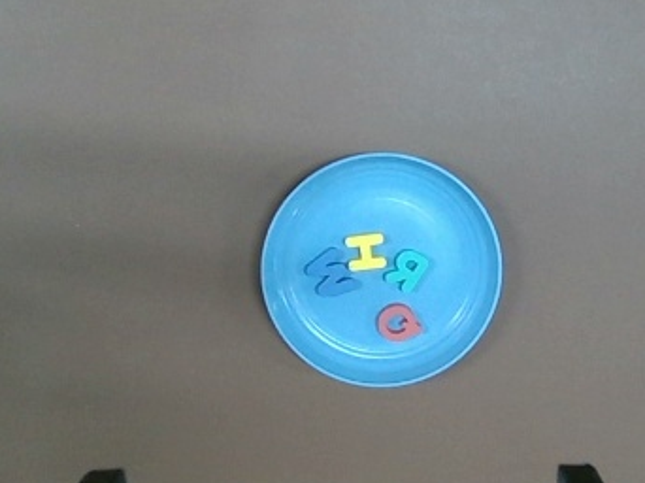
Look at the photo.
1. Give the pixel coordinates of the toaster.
toaster not visible
